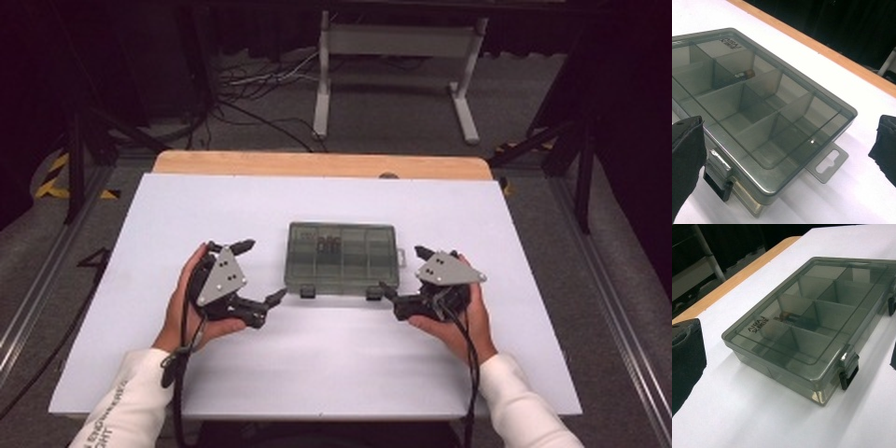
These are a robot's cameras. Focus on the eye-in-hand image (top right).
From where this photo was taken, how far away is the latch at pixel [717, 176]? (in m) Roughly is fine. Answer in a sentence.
The distance between the lens and the latch at pixel [717, 176] is 0.14 m.
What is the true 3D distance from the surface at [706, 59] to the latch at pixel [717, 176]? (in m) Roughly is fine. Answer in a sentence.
From the surface at [706, 59] to the latch at pixel [717, 176] it is 0.14 m.
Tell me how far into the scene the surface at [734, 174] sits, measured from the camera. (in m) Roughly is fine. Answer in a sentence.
Along the camera's viewing axis, the surface at [734, 174] is 0.13 m out.
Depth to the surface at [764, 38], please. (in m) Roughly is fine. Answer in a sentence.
The surface at [764, 38] sits 0.39 m from the camera.
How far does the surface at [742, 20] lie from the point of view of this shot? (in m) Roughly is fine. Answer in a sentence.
The surface at [742, 20] appears at a camera distance of 0.43 m.
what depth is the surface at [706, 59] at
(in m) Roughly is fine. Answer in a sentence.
The estimated depth of the surface at [706, 59] from the camera is 0.22 m.
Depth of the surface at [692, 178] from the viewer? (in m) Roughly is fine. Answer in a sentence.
In camera coordinates, the surface at [692, 178] has a depth of 0.07 m.
